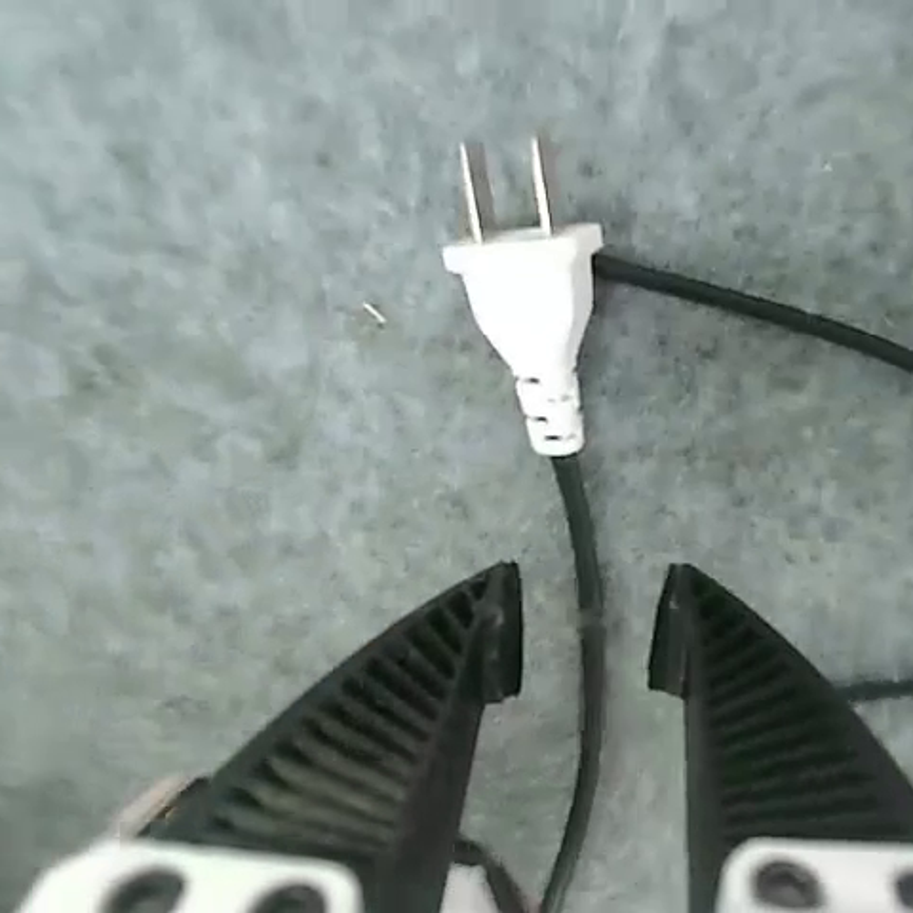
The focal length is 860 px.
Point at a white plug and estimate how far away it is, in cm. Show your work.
Pixel: (527, 276)
Edges: (467, 289), (590, 301)
Size in the image = sqrt((590 - 467)**2 + (301 - 289)**2) = 124 px
Physical size ~ 2.0 cm
Depth = focal length * physical size / size in the image = 860 * 2.0 / 124 = 13.9 cm
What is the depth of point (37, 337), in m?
0.151
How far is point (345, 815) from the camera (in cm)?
8.2
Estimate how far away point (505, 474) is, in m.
0.164
